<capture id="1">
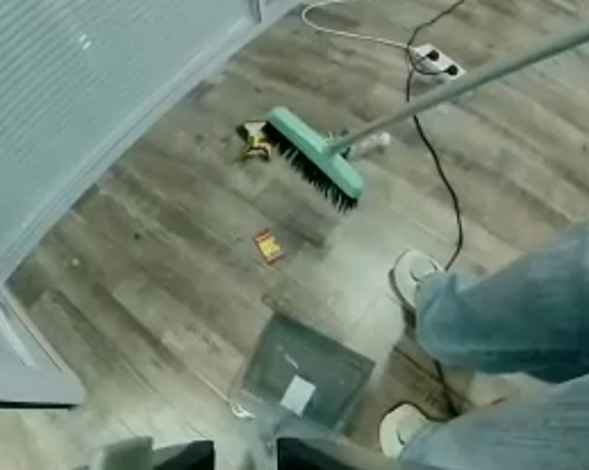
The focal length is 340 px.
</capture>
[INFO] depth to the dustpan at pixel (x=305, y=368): 27 inches
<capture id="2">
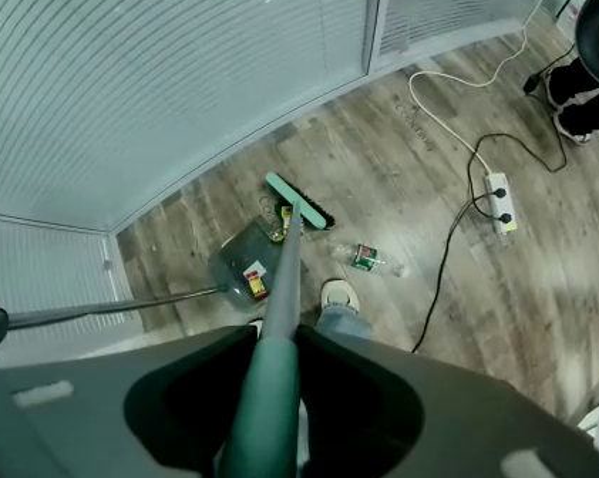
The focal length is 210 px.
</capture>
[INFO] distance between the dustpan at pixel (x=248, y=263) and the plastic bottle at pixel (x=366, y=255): 14 inches
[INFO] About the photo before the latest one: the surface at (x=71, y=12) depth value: 25 inches
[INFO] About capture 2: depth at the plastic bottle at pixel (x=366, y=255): 23 inches
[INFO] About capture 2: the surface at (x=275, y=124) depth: 28 inches
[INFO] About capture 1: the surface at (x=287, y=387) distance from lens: 26 inches
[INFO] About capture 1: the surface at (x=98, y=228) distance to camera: 33 inches
